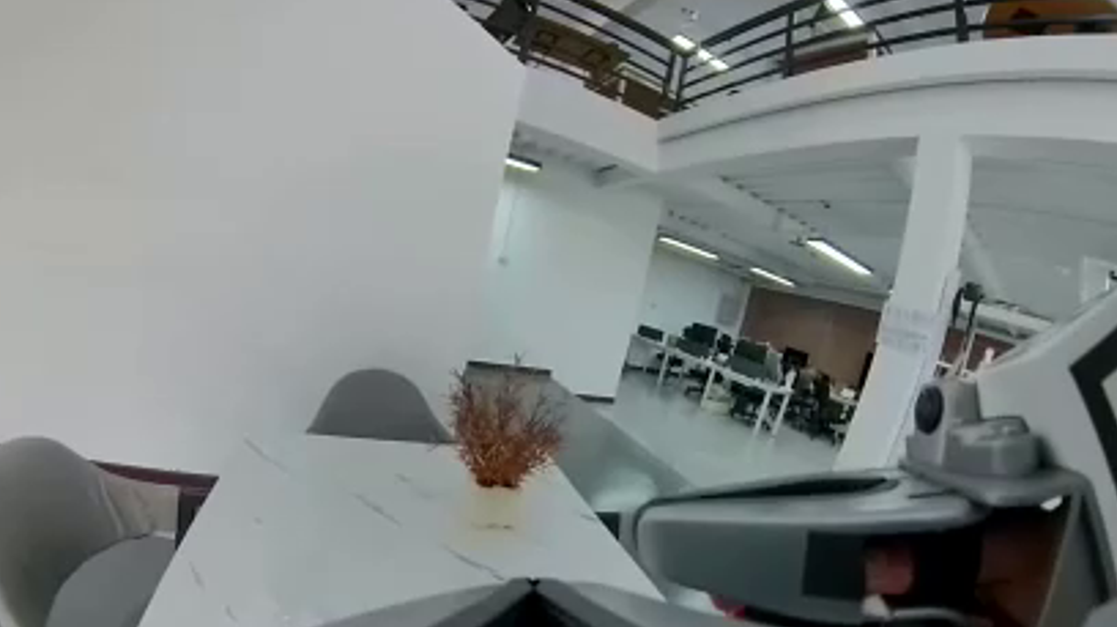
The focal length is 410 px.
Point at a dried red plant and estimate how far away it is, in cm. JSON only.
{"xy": [505, 420], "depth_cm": 63.2}
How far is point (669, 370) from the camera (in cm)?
590.0
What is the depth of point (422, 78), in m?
1.409
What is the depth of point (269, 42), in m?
1.192
